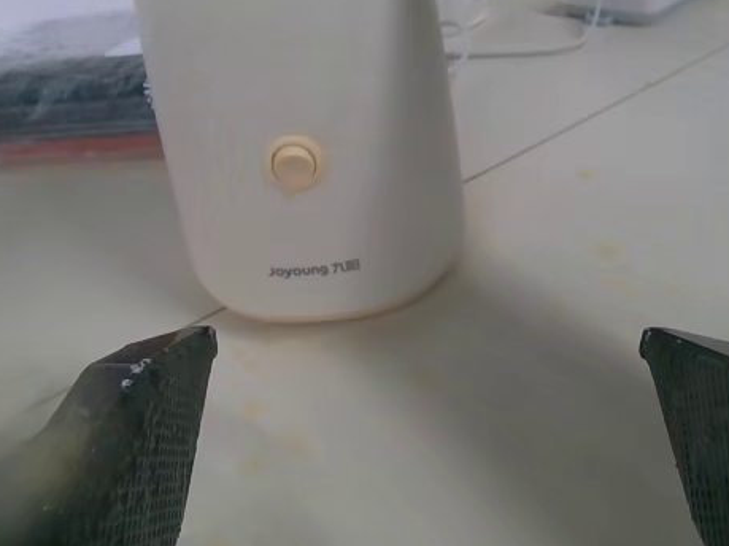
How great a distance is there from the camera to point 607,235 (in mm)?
293

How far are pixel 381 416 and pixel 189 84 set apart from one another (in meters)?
0.137

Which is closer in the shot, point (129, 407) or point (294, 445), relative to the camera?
point (129, 407)

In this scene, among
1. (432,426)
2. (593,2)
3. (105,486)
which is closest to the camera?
(105,486)

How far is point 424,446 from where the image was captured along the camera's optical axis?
208 mm

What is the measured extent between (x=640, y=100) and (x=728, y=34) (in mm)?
130

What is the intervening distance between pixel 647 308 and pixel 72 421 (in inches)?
9.28

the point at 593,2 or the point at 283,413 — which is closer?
the point at 283,413

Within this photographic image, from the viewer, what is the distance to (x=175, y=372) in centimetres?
8.2

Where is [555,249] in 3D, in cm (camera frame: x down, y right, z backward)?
(-1.1, 8.8, -29.0)

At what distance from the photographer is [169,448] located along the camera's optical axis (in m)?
0.077

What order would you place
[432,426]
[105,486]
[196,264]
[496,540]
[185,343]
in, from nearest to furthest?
1. [105,486]
2. [185,343]
3. [496,540]
4. [432,426]
5. [196,264]

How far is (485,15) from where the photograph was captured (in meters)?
0.560

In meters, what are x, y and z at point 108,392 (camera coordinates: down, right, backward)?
(0.013, -0.028, -0.069)

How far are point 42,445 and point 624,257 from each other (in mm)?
265

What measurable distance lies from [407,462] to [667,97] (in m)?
0.315

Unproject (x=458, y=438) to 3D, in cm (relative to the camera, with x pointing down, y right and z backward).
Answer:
(5.6, 3.1, -20.8)

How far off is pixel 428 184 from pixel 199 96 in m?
0.097

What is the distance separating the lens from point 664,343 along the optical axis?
9.0 centimetres

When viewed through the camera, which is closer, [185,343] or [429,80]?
[185,343]

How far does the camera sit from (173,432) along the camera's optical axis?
0.079m

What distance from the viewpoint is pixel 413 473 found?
0.655ft

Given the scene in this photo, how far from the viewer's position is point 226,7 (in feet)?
0.685
